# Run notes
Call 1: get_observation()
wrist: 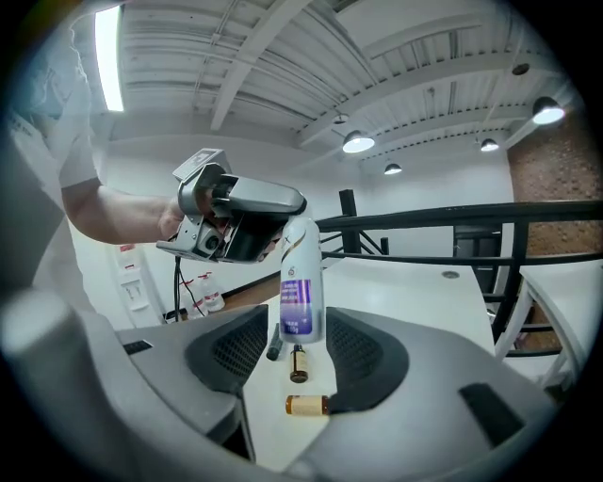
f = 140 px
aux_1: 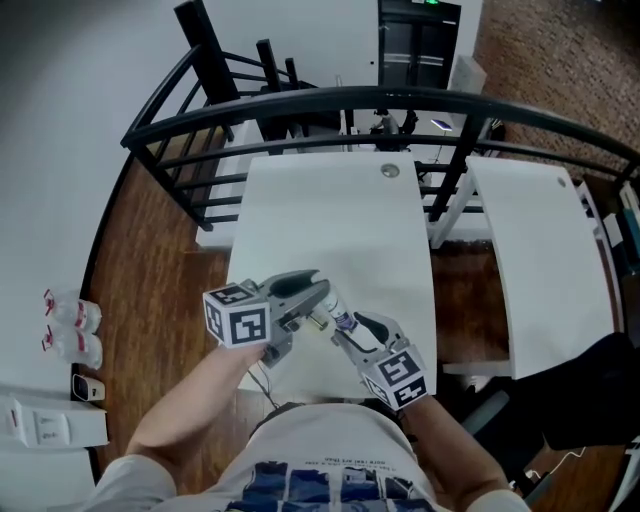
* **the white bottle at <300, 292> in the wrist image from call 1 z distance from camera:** 0.1 m.
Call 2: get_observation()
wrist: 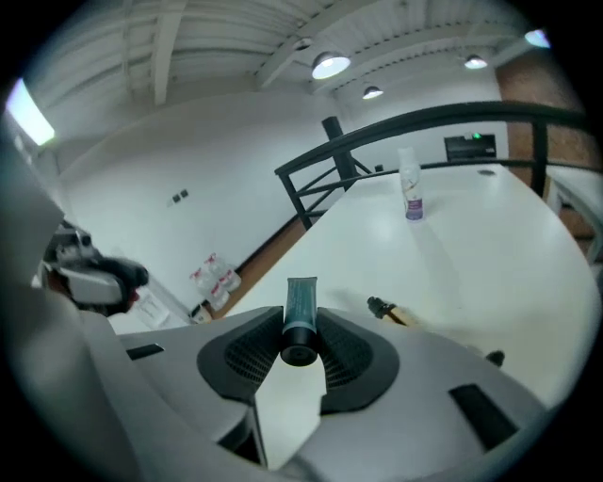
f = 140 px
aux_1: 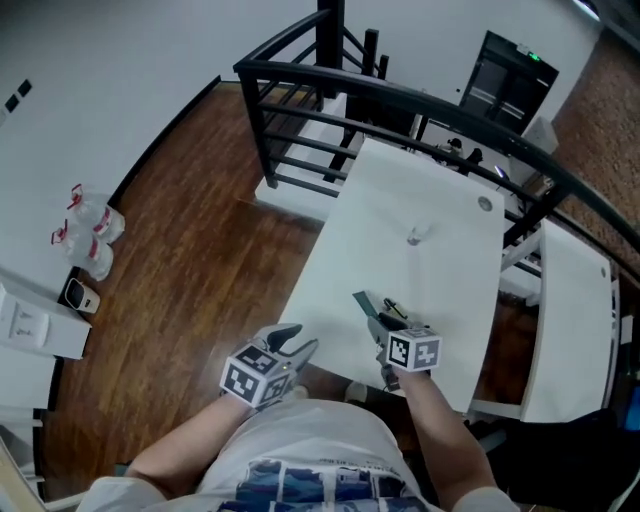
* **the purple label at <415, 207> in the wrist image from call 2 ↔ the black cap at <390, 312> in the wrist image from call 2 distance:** 0.2 m.
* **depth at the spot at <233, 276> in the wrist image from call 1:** 2.2 m.
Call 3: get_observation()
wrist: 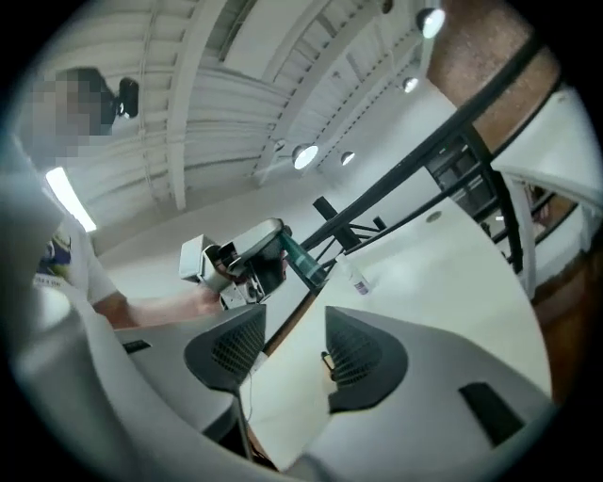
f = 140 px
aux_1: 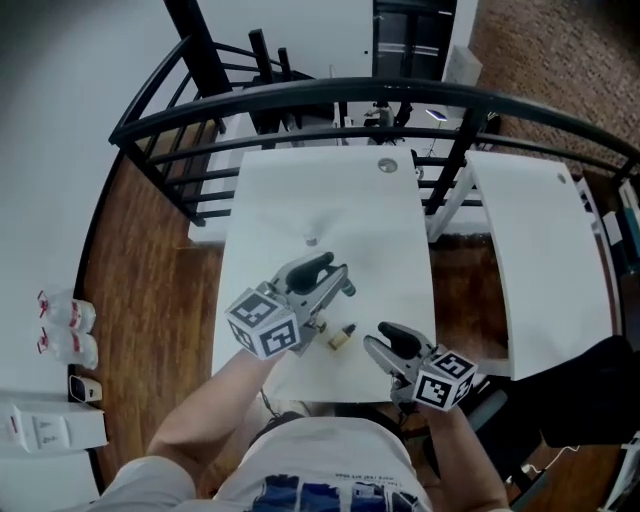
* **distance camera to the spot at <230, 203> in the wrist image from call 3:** 2.8 m.
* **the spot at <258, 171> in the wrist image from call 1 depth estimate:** 2.5 m.
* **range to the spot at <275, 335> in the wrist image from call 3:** 2.1 m.
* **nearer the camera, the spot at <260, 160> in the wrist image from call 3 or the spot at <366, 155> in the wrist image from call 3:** The spot at <260, 160> in the wrist image from call 3.
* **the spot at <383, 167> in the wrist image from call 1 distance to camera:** 4.6 m.
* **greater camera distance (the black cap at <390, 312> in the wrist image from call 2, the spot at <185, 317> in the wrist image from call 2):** The spot at <185, 317> in the wrist image from call 2.
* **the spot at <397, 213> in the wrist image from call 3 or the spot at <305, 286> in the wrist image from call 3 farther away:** The spot at <397, 213> in the wrist image from call 3.
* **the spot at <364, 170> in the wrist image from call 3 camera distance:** 4.8 m.
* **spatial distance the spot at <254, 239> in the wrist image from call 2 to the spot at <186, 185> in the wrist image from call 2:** 1.3 m.
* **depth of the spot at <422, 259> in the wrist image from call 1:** 0.5 m.
